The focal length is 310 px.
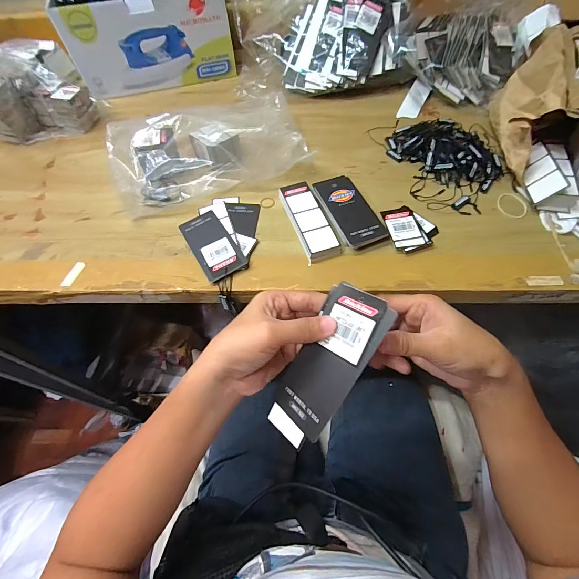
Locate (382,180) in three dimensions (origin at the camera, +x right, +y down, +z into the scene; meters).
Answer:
(0.132, -0.154, 0.443)

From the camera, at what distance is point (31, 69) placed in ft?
1.568

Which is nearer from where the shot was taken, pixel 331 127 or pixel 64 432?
pixel 331 127

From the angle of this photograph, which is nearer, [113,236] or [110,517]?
[110,517]

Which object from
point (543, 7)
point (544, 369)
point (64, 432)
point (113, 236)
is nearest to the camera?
point (113, 236)

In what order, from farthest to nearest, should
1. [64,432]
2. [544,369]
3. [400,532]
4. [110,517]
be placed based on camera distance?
[64,432]
[544,369]
[400,532]
[110,517]

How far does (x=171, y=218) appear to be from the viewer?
0.412 metres

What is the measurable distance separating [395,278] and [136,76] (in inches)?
23.07

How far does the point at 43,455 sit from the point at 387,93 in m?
1.441

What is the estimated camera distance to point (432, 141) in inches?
17.11

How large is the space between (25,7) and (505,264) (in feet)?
3.409

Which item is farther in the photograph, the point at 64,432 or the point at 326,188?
the point at 64,432

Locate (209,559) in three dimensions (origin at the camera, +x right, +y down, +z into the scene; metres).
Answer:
(-0.075, 0.254, 0.295)

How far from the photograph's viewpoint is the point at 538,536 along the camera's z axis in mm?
258

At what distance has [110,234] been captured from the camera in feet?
1.322

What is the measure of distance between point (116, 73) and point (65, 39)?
0.253 feet

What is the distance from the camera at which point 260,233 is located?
39.6cm

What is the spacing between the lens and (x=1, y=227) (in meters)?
0.415

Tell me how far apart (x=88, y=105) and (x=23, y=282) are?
0.325m

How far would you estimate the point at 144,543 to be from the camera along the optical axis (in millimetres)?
251

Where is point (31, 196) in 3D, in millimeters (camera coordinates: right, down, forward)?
(-363, -131, 442)

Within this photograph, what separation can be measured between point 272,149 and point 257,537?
484mm

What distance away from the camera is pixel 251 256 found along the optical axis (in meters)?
0.376
